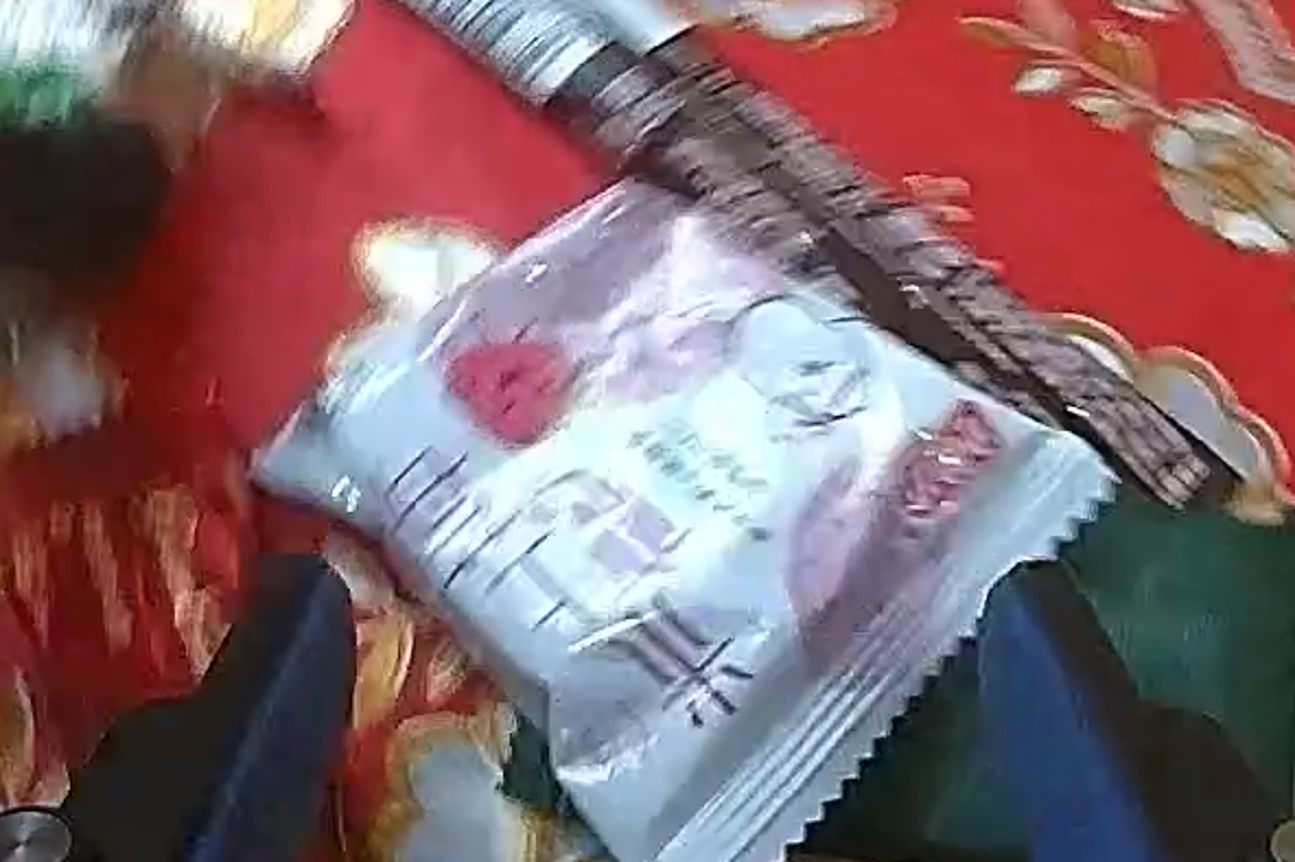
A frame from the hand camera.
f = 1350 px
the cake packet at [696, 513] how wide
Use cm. ~6.7 cm.
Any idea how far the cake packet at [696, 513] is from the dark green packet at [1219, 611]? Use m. ~0.066 m.
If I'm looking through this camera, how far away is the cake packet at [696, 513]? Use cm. ~13.6 cm.
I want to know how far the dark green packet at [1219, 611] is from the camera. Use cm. ~14.7 cm.
